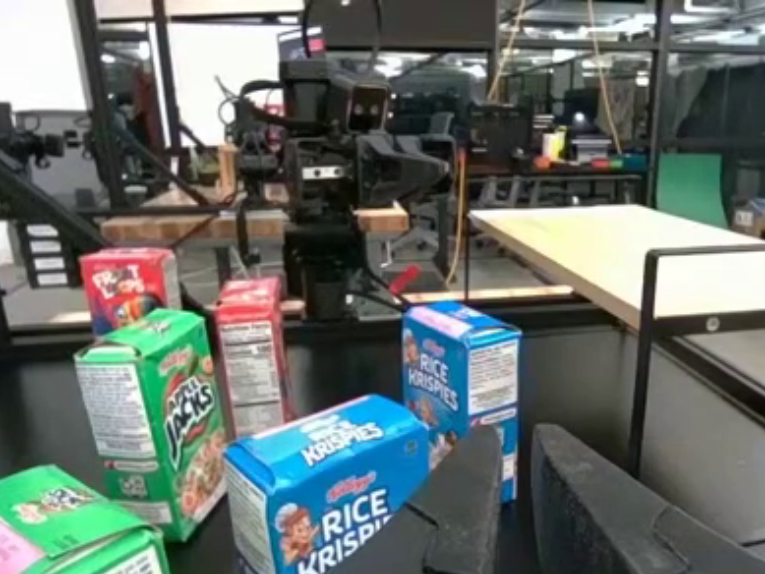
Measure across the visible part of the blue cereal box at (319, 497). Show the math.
Actual size: about 7.9 cm
Edges: (234, 527), (425, 460)
Apparent size = sqrt((425 - 234)^2 + (527 - 460)^2) = 202 px
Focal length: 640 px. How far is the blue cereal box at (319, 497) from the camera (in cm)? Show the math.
Distance from the camera = focal length * actual size / apparent size = 640 * 7.9 / 202 = 25.0 cm
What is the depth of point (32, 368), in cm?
54.4
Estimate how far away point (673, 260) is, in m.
0.398
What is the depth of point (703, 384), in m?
0.563
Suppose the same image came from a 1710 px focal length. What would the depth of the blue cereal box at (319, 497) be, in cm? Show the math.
Distance from the camera = focal length * actual size / apparent size = 1710 * 7.9 / 202 = 66.9 cm
